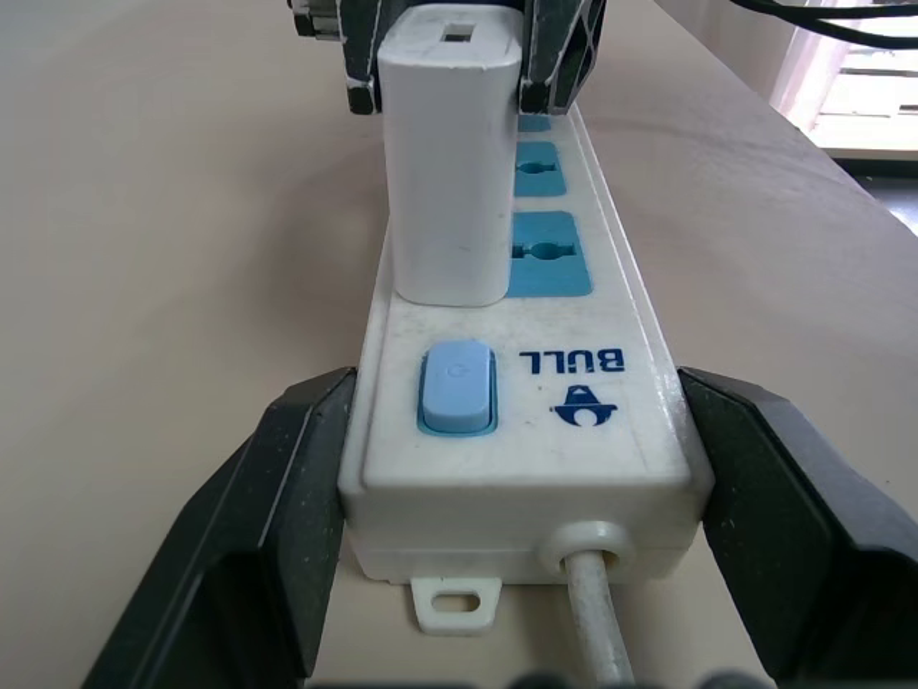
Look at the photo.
Estimate the camera's range to the blue switch. Report lengths in centimetres.
9.3 cm.
I need the actual distance from the blue switch to the white charger, not the on-screen one. Report lengths in centimetres.
3.8 cm.
The blue switch width? Report lengths in centimetres.
1.2 cm.
